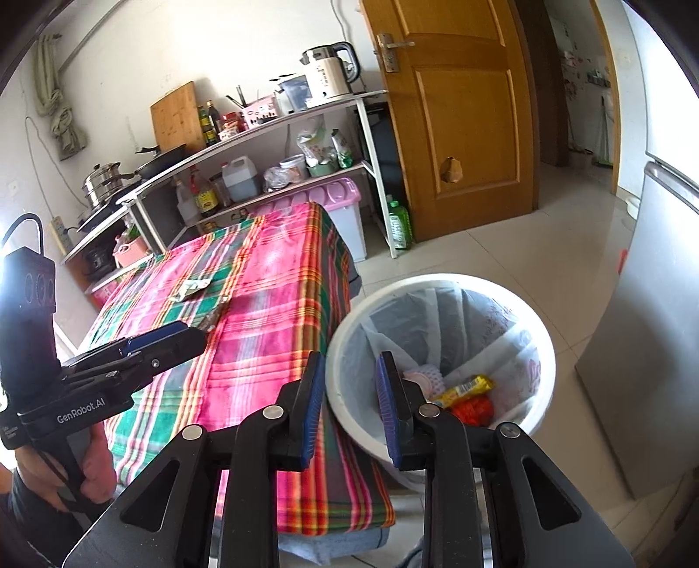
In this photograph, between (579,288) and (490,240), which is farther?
(490,240)

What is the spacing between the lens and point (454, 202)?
115.8cm

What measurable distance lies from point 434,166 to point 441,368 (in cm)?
95.6

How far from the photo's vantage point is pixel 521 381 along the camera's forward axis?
251 millimetres

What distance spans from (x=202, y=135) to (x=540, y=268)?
1.69 metres

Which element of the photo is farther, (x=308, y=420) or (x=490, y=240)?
(x=490, y=240)

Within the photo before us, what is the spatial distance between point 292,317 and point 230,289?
0.14m

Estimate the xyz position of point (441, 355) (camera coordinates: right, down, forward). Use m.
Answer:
(0.148, 0.097, 0.398)

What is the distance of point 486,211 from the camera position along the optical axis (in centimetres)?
120.3

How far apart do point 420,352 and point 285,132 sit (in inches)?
50.89

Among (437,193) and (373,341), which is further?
(437,193)

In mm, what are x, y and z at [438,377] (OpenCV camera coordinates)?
(134, 123, 370)

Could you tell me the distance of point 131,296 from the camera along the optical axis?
18.60 inches

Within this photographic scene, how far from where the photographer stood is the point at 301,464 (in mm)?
63

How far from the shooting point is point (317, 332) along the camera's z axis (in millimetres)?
274

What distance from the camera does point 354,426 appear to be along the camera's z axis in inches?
8.51

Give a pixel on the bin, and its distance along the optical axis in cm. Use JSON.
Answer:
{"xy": [534, 349], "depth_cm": 23.7}

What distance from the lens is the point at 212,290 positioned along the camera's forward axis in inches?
14.92
